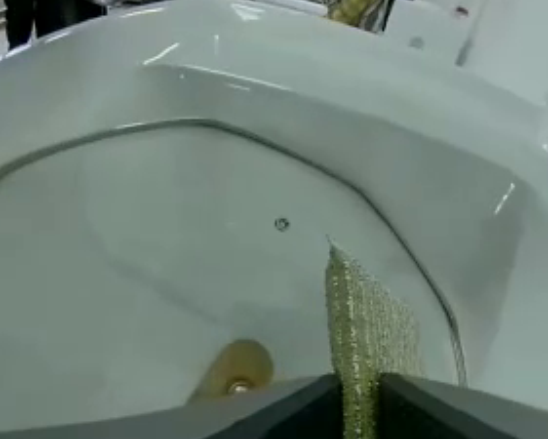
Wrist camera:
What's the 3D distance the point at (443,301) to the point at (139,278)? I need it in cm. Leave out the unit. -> 22.1
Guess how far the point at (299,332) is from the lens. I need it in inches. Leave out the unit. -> 7.3
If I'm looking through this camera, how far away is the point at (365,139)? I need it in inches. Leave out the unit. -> 8.2
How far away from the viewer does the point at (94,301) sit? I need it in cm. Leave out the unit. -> 19.3
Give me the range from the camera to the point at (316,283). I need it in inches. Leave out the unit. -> 7.8
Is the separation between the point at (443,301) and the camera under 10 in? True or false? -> true
